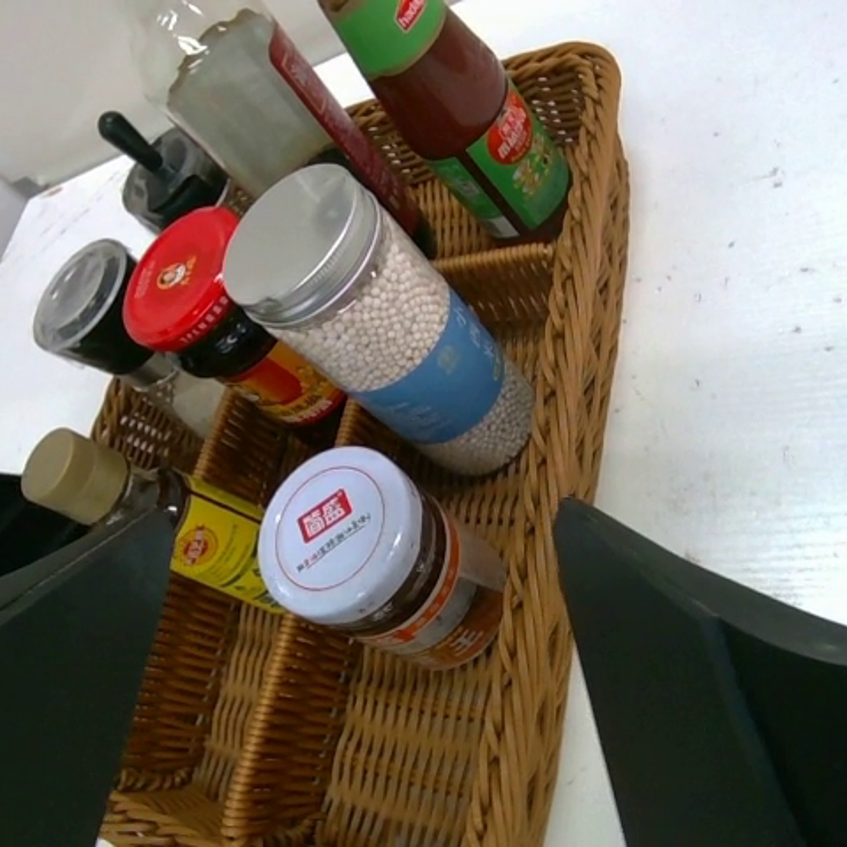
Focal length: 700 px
the white-lidded jar near (364, 554) ahead of fingertips along the approach axis (metres) ... 0.03
the green label near (387, 34) depth (metres) ... 0.26
